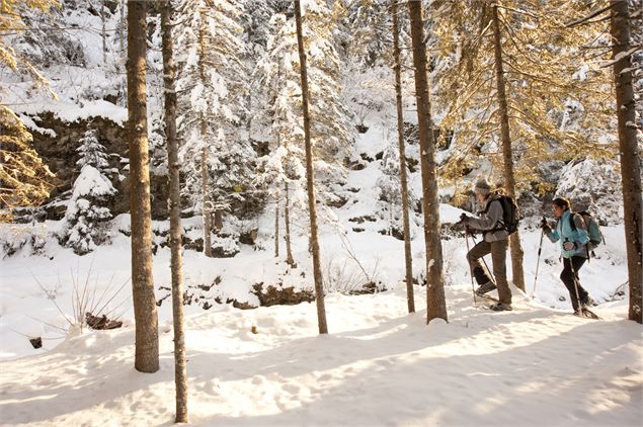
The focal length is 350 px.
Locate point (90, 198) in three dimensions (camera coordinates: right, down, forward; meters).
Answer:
(-11.80, -0.75, 17.64)

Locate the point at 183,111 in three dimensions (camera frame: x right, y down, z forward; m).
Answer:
(-6.57, -4.85, 16.45)

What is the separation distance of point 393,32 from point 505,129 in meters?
3.52

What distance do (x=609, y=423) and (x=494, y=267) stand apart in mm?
4064

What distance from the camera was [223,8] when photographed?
605 inches

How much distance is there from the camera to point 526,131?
8.92 m

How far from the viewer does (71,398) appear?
4.71 metres

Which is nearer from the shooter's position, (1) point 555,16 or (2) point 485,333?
(2) point 485,333

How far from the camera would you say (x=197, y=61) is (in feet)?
50.8

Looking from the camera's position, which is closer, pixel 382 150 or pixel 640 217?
pixel 640 217

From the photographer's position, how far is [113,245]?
723 inches

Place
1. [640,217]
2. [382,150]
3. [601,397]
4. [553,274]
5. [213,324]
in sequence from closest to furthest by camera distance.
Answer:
[601,397], [640,217], [213,324], [553,274], [382,150]

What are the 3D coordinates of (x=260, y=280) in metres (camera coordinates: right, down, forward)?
(-2.68, 2.97, 15.24)

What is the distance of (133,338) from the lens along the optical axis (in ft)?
21.6

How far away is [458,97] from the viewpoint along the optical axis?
9.15 m

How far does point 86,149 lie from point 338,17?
16315 mm

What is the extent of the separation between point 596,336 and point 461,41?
253 inches

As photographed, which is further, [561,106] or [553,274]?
[553,274]

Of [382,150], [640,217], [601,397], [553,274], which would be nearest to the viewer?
[601,397]

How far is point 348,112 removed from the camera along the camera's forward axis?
2655 centimetres

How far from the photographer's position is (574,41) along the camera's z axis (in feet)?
27.2

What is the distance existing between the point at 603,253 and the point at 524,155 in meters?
12.5

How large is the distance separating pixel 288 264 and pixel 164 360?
1094cm
